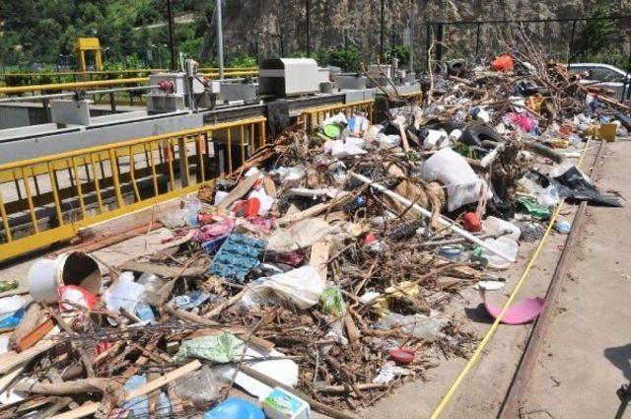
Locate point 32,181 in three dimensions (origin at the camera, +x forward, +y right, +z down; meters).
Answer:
(10.88, -6.01, -0.59)

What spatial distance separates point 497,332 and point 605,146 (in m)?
10.4

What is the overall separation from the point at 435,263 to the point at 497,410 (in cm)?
221

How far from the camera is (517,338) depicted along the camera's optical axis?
462 centimetres

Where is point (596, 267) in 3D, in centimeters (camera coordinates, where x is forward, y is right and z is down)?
(614, 337, 70)

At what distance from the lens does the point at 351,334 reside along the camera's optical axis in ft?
14.5

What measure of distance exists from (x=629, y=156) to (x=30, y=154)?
1232 cm

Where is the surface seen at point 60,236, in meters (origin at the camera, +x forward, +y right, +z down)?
(6.57, -3.26, 0.34)

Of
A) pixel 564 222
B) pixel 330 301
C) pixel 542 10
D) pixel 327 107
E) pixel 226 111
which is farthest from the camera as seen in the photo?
pixel 542 10

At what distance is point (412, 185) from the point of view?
7.04 m

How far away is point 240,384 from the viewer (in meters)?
3.89

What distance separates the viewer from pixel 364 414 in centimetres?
370

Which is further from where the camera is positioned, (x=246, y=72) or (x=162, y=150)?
(x=246, y=72)

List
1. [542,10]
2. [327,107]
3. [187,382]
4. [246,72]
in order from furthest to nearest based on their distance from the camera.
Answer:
[542,10]
[246,72]
[327,107]
[187,382]

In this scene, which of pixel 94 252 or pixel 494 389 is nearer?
pixel 494 389

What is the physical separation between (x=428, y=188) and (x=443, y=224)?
66 cm

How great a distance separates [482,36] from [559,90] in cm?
2474

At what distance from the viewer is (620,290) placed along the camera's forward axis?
557 cm

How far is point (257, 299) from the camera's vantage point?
4781mm

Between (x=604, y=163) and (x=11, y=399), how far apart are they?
38.4 ft

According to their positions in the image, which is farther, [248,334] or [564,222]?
[564,222]

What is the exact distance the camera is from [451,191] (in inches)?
274

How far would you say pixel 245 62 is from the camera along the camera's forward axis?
29719 millimetres
